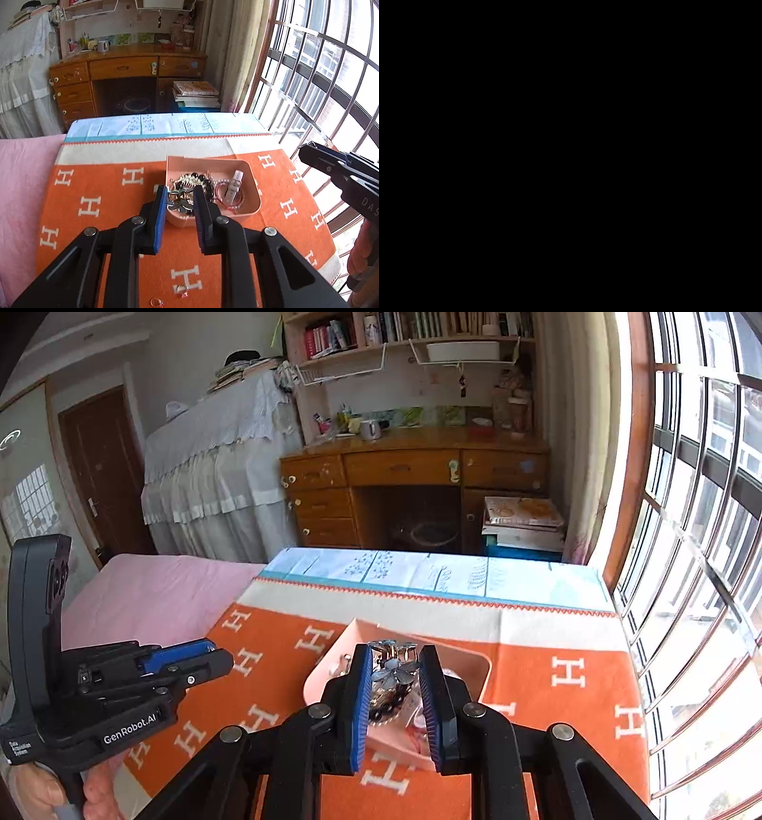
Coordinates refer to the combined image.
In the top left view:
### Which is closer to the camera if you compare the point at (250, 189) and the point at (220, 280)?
That would be the point at (220, 280).

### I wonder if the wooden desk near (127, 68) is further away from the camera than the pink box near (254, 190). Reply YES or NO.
YES

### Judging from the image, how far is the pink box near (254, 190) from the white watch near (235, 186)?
They're about 5.5 cm apart.

